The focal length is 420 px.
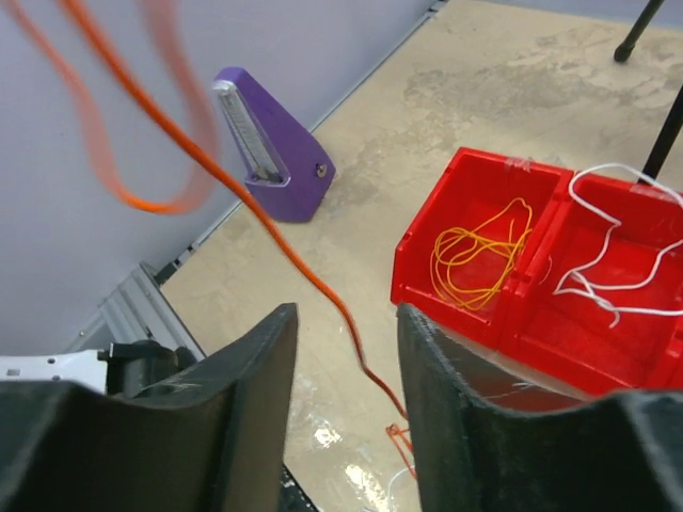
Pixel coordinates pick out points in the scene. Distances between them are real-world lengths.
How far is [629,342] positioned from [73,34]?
2.183 feet

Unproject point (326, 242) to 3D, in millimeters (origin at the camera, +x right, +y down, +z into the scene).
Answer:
(-32, -26, 561)

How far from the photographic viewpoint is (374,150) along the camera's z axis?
61.4 centimetres

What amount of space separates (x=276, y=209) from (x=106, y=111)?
24.9 cm

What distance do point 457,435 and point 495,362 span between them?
377 mm

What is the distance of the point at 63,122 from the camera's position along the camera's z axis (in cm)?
50.9

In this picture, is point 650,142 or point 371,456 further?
point 650,142

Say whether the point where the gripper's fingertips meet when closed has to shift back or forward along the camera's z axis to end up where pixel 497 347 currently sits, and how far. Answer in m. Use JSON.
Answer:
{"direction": "forward", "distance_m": 0.231}

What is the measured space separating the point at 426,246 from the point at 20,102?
488 millimetres

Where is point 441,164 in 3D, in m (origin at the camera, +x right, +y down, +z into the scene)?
(0.121, -0.129, 0.555)

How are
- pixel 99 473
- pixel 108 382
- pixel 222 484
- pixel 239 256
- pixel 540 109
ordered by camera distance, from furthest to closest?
pixel 239 256 → pixel 540 109 → pixel 108 382 → pixel 222 484 → pixel 99 473

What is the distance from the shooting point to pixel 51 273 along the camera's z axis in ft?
1.933

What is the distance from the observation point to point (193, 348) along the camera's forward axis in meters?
0.554

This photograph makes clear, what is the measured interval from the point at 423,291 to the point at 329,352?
0.134 metres

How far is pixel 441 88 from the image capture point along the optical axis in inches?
24.72

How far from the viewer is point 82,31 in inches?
18.85

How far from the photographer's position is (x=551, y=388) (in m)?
0.381

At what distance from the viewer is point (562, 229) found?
1.245 ft

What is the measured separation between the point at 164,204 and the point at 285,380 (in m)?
0.613

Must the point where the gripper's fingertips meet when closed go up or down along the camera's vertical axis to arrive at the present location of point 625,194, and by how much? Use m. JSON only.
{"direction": "up", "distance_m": 0.078}

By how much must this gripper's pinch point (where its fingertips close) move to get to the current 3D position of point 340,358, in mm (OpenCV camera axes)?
(-9, 90, 321)

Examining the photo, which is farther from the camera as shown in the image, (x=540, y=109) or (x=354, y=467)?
(x=540, y=109)

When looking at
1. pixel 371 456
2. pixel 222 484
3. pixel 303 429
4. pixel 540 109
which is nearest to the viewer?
pixel 222 484

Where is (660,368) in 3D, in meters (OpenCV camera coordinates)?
(0.223, 0.076, 0.298)

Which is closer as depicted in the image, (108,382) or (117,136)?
(108,382)

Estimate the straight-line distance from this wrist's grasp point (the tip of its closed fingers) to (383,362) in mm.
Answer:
316

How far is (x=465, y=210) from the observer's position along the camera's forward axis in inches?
19.27
